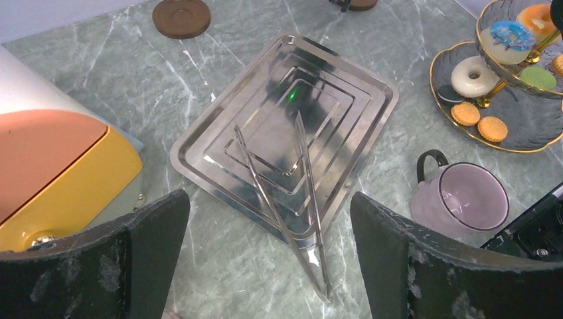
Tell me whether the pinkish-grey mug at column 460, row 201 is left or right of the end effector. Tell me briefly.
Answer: I'm going with right.
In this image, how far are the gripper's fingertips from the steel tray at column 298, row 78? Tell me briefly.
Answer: Close to 41.1 cm.
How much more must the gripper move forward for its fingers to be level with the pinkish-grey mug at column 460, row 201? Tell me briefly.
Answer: I'd say 13.7 cm.
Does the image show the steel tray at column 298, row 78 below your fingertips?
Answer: No.
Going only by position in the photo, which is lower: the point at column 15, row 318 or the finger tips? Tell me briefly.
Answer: In the photo, the point at column 15, row 318 appears lower than the finger tips.
